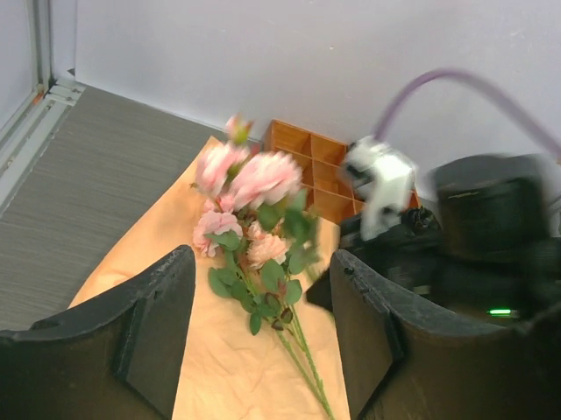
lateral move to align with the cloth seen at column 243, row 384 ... 2.7 cm left
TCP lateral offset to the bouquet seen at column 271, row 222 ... 0.7 cm right
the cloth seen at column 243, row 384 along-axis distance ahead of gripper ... 5.6 cm
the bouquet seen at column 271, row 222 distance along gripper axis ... 18.2 cm
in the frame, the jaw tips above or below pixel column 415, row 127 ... below
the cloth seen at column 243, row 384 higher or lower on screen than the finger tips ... lower
